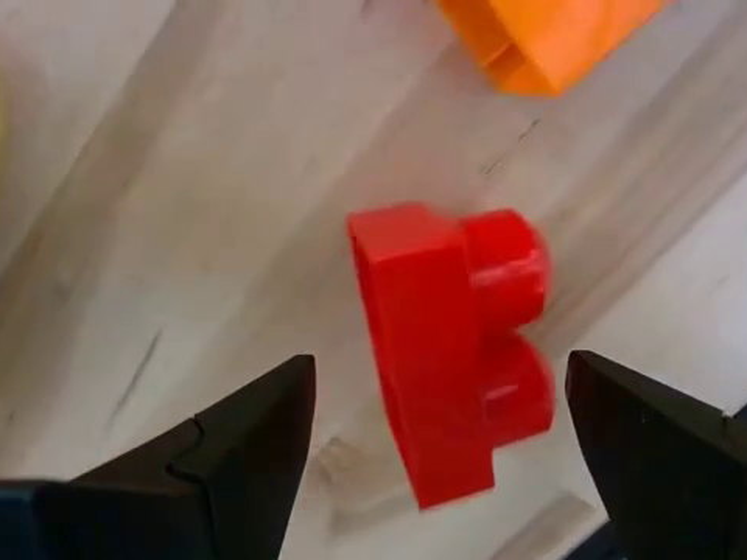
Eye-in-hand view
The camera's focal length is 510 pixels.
**In the wrist camera image, what side-to-side and up-down translation aligns the tool tip with the orange-yellow block @ x=537, y=41? Roughly is fine.**
Shift 0.01 meters to the right and 0.06 meters up.

**Is the smooth red block @ x=453, y=273 less than 0.04 meters away from the gripper tips or not?**
yes

